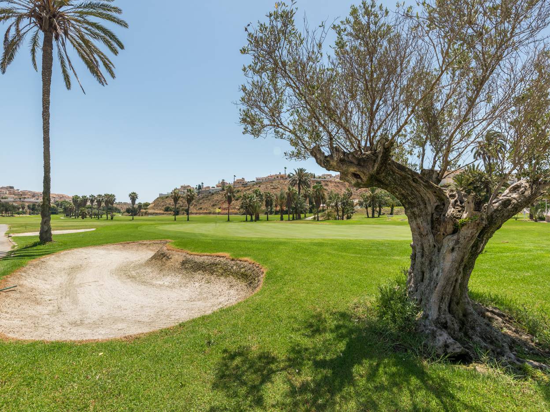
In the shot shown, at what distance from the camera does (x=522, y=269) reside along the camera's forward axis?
12260 millimetres

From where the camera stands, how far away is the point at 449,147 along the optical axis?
751 centimetres

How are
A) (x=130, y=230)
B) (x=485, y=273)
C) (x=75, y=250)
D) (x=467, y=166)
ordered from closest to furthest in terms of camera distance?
(x=467, y=166)
(x=485, y=273)
(x=75, y=250)
(x=130, y=230)

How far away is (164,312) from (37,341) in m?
4.51

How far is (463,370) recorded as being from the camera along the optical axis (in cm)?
562

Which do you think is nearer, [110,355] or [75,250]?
[110,355]

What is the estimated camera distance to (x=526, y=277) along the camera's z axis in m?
11.3

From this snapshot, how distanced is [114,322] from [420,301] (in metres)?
10.9

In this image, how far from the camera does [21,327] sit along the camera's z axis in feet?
30.8

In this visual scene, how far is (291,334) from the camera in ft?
25.2

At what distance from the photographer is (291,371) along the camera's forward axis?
6.02 m

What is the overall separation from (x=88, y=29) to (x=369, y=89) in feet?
83.7

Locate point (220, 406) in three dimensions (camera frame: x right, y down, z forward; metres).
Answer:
(-1.01, 3.71, 4.99)

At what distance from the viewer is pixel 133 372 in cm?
601

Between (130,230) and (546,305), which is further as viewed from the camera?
(130,230)

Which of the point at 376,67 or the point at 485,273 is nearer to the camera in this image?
the point at 376,67

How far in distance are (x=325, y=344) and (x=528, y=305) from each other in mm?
7233

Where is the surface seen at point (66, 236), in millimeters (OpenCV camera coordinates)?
(-22813, 3351, 29322)

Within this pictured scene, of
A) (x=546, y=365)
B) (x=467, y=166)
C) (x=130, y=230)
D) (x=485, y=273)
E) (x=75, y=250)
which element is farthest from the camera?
(x=130, y=230)

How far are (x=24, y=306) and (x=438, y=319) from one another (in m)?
15.7

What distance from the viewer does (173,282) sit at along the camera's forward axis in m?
16.1

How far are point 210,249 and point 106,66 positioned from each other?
18.7m

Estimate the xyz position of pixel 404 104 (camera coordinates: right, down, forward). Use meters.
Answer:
(3.44, -2.69, 7.19)
